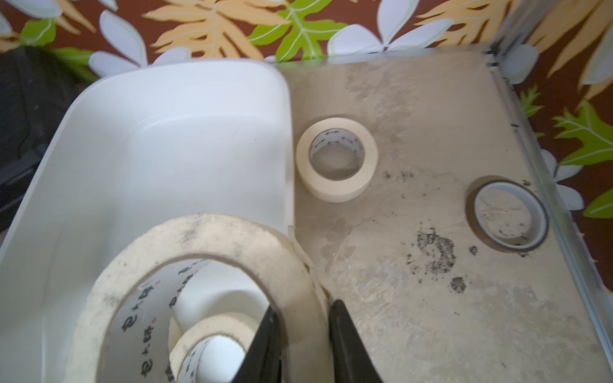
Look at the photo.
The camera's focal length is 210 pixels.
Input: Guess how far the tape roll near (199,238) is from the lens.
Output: 9.1 centimetres from the camera.
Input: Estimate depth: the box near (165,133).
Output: Roughly 38.6 centimetres from the viewpoint.
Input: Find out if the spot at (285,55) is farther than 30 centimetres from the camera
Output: Yes
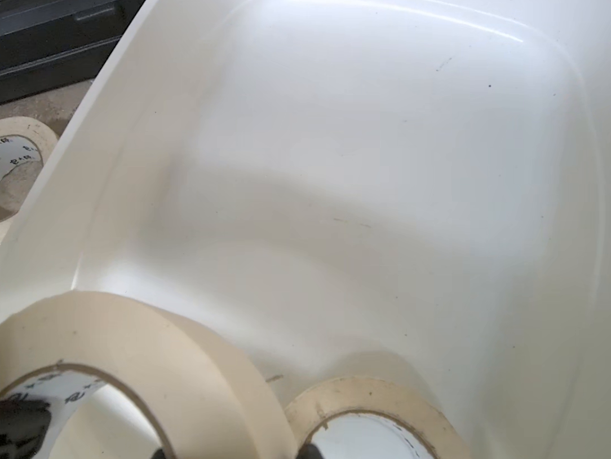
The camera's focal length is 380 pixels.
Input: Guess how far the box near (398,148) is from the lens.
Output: 32.9 centimetres from the camera.
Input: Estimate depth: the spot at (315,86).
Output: Roughly 35.1 centimetres from the viewpoint.
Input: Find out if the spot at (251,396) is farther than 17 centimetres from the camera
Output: No
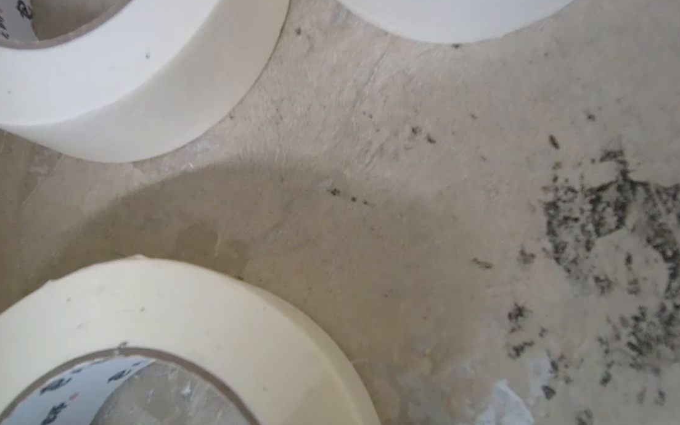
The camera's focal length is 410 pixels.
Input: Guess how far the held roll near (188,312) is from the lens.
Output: 9.2 centimetres from the camera.
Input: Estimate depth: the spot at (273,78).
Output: Roughly 13.7 centimetres from the viewpoint.
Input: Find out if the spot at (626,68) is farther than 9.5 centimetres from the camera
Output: Yes
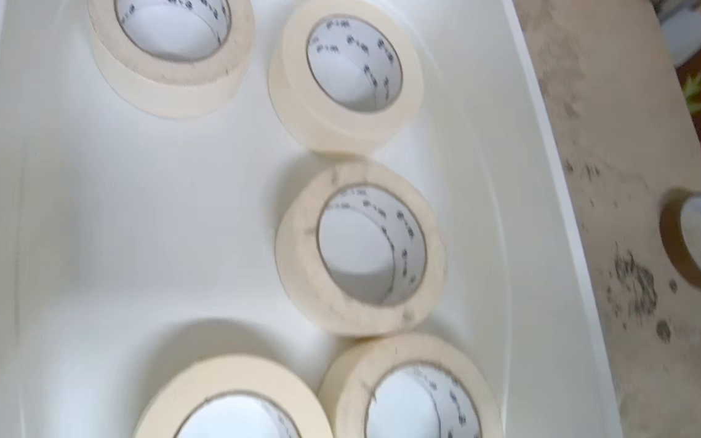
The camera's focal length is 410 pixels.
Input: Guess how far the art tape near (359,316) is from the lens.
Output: 26.6 centimetres from the camera.
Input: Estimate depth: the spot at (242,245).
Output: Roughly 28.2 centimetres from the viewpoint.
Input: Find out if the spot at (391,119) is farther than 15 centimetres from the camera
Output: Yes
